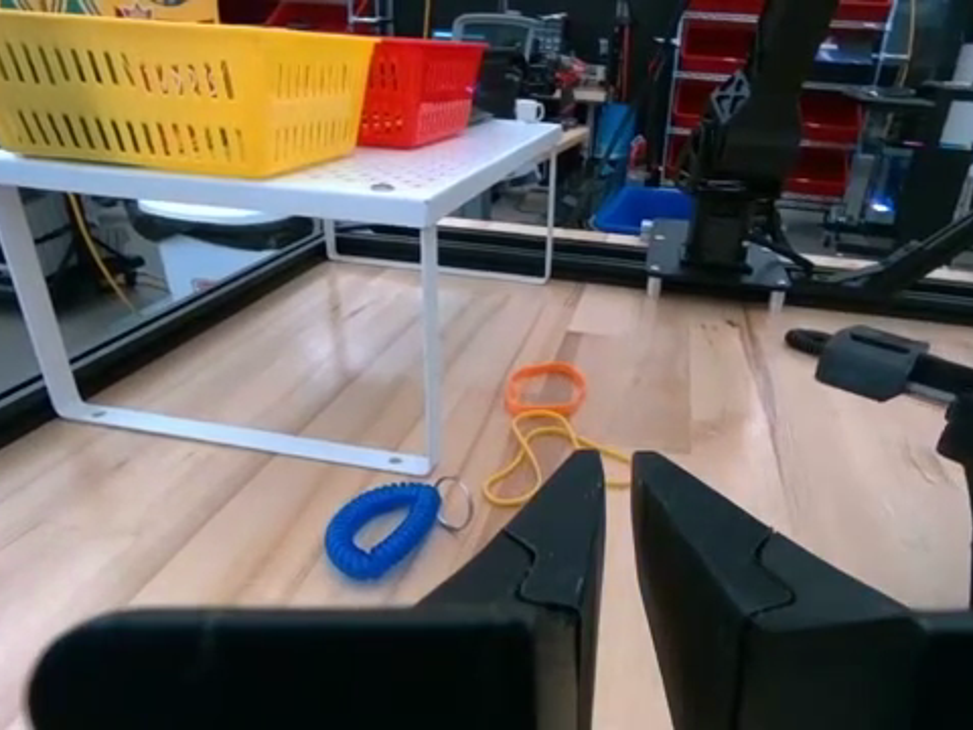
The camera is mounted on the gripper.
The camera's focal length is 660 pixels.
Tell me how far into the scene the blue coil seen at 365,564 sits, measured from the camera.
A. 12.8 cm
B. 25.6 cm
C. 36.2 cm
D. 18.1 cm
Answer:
B
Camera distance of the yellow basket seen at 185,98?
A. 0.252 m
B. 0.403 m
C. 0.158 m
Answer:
A
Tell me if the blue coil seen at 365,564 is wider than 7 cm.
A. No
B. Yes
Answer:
A
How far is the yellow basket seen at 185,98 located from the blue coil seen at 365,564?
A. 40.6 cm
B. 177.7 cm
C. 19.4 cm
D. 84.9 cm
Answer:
C
